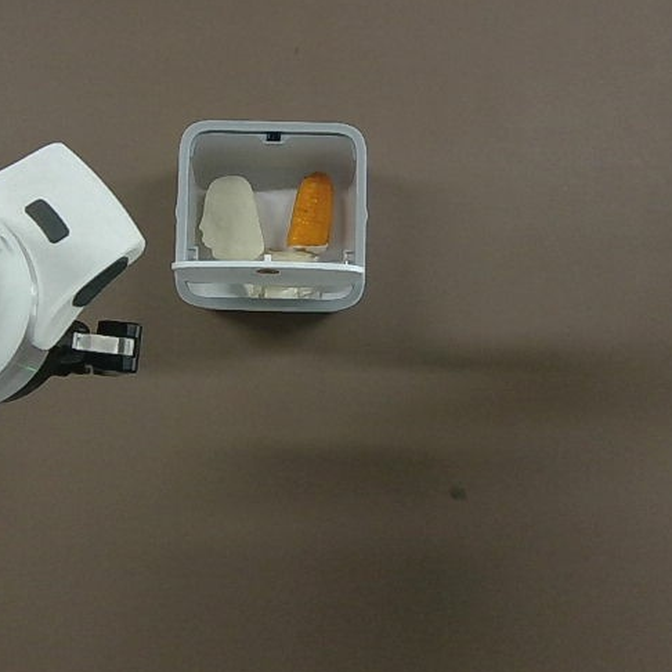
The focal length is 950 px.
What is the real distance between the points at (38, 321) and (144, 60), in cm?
53.2
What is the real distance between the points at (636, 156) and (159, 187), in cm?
45.0
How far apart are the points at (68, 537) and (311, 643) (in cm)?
23.4
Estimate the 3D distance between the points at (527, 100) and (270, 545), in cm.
47.4
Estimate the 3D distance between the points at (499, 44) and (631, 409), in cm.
36.0
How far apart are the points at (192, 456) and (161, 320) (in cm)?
12.6
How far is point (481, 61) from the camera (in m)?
0.901
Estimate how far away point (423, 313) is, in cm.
87.1
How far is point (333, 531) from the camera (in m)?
0.845
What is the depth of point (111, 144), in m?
0.891
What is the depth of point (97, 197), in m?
0.434
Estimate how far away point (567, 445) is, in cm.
85.6
